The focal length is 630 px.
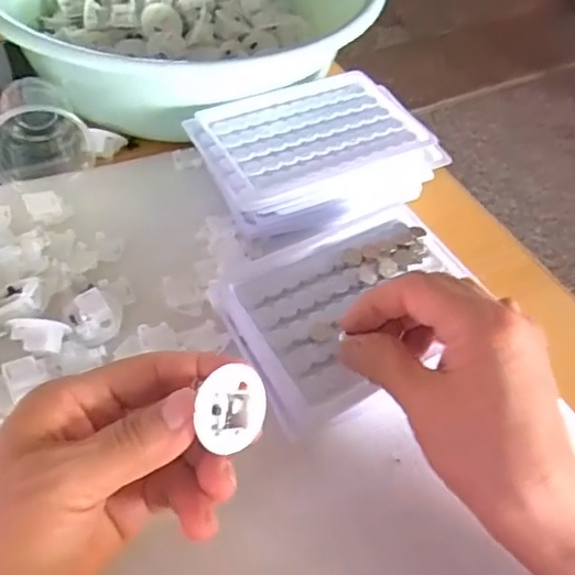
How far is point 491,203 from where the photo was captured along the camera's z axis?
1.469 m

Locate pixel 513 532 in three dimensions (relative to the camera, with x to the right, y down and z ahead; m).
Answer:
(0.084, 0.091, 0.236)

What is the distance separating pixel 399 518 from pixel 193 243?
0.203 meters

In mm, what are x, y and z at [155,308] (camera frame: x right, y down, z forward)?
(-76, 12, 365)

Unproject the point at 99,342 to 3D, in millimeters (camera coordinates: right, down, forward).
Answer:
(-103, 30, 347)

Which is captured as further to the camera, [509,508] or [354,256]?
[354,256]

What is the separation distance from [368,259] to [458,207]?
0.139 m

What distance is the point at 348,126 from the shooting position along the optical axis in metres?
0.417

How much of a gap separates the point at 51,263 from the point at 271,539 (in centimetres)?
20.1

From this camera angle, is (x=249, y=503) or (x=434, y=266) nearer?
(x=249, y=503)

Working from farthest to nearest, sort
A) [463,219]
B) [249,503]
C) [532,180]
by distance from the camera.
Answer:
[532,180], [463,219], [249,503]

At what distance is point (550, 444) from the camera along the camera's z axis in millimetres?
240

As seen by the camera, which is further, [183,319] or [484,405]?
[183,319]

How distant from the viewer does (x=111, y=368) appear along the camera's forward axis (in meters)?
0.248

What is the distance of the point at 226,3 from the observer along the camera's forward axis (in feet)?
1.770

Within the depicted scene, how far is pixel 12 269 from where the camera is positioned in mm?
374

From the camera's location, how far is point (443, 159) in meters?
0.430

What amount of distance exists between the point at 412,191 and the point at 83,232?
220 millimetres

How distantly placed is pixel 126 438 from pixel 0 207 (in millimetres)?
241

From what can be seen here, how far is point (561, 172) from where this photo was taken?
5.003 feet

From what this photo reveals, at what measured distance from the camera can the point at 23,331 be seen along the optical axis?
32.6 centimetres

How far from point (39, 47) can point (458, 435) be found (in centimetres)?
34.8

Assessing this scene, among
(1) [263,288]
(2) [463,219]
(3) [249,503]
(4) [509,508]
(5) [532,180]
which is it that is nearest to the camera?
(4) [509,508]
